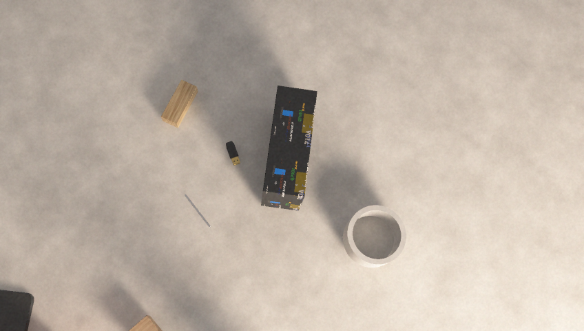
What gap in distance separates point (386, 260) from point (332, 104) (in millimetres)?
283

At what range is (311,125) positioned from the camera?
3.026 ft

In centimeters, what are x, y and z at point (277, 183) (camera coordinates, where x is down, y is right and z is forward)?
(2.7, -2.2, 89.5)

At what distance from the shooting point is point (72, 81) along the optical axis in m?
1.026

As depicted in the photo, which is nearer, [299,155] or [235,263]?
[299,155]

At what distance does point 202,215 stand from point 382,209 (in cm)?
28.6

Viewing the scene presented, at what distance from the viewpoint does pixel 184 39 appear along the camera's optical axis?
1.060 metres

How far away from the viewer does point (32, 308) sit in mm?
924

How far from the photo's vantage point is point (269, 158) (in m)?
0.904

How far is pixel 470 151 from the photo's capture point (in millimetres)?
1045

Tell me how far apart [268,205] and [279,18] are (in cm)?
33.8

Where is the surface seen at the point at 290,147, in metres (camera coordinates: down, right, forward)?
(-0.026, -0.002, 0.911)

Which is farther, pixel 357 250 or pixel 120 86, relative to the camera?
pixel 120 86

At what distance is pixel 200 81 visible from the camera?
104.2 centimetres

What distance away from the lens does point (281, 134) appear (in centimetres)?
91.5

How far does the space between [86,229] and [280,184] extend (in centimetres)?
32.2

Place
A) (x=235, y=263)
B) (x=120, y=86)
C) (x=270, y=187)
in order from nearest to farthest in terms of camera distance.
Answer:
(x=270, y=187) → (x=235, y=263) → (x=120, y=86)
